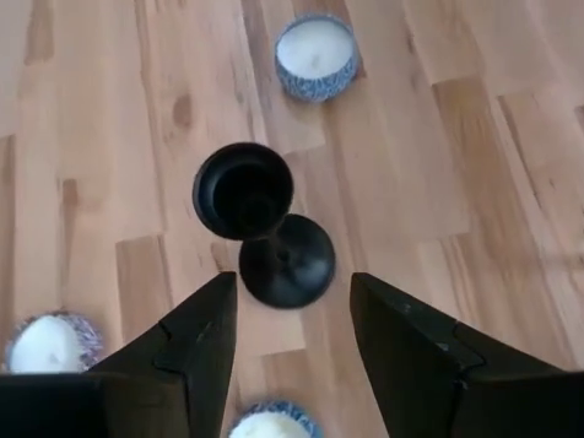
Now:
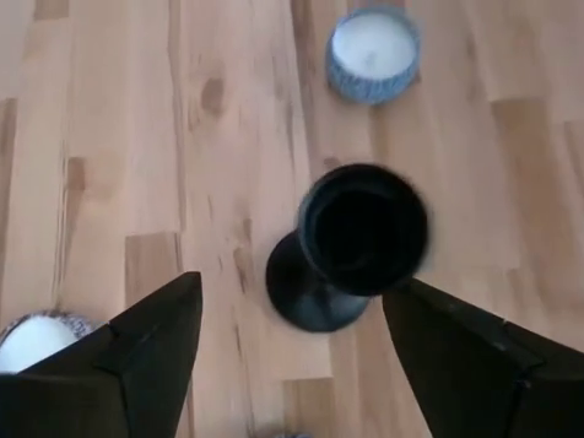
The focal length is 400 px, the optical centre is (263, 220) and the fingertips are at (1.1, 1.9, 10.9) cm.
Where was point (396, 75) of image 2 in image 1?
[337, 71]
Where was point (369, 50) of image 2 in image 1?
[314, 53]
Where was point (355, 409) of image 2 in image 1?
[329, 375]
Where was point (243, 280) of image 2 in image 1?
[221, 269]
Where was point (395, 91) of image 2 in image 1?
[339, 86]
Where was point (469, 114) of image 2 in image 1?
[412, 99]
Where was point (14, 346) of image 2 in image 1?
[27, 345]
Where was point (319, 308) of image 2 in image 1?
[287, 286]
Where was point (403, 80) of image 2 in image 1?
[343, 75]
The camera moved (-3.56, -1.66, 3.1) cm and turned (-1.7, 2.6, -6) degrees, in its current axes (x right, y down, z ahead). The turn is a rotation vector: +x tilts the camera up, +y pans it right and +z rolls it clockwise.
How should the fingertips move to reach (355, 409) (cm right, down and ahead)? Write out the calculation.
In image 1: (329, 375)
Lens distortion: small
With the camera's turn undone = (329, 375) rotated by (1.7, -2.6, 6) degrees = (294, 366)
Disparity in x = 294 − 355 = -61 px
Pixels from centre = 294 − 263 = 31 px
Depth = (focal length × move right − pixels from centre × move ahead) ÷ disparity = (400 × (-3.56) − 31 × 3.1) ÷ (-61) = (-1424 − 96.1) ÷ (-61) = -1520.1 ÷ (-61) = 24.9 cm
Right of the camera ≈ 5.8 cm
Down from the camera ≈ 11.9 cm
From the fingertips = (right, down, depth) − fingertips = (5.8, 11.9, 24.9) − (1.1, 1.9, 10.9) = (4.7, 10.0, 14.0) cm
Would closing now pinch that exact spot? no
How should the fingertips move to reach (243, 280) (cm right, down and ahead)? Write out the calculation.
In image 1: (221, 269)
Lens distortion: small
With the camera's turn undone = (221, 269) rotated by (1.7, -2.6, 6) degrees = (198, 252)
Disparity in x = 198 − 243 = -45 px
Pixels from centre = 198 − 263 = -65 px
Depth = (focal length × move right − pixels from centre × move ahead) ÷ disparity = (400 × (-3.56) − (-65) × 3.1) ÷ (-45) = (-1424 − (-201.5)) ÷ (-45) = -1222.5 ÷ (-45) = 27.2 cm
Right of the camera = (x − centre x) × depth ÷ focal length = (243 − 263) × 27.2 ÷ 400 = -1.4 cm
Down from the camera = (y − centre y) × depth ÷ focal length = (280 − 220) × 27.2 ÷ 400 = 4.1 cm
From the fingertips = (right, down, depth) − fingertips = (-1.4, 4.1, 27.2) − (1.1, 1.9, 10.9) = (-2.5, 2.2, 16.3) cm
Would closing now pinch that exact spot? no
